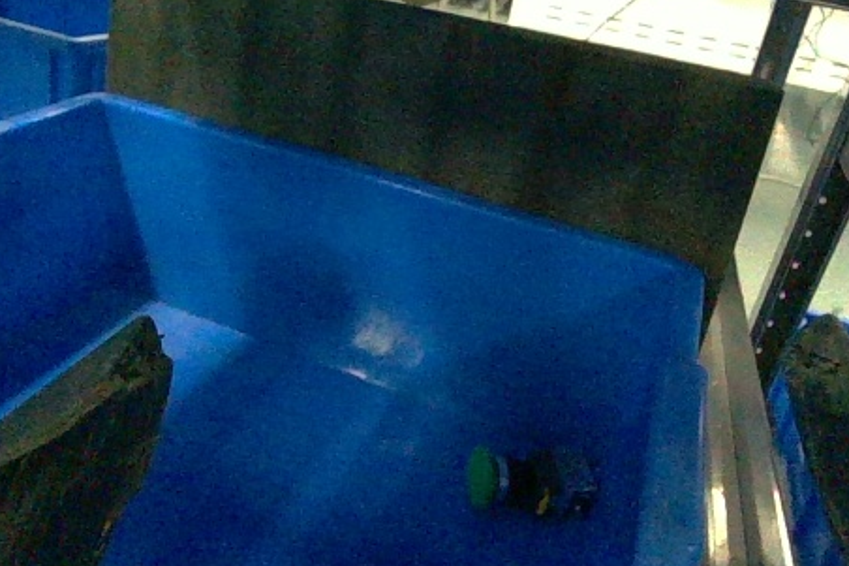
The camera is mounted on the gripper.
finger alignment to the green button:
0.055 m right; 0.332 m down.
axial distance tip to the green button:
0.236 m.
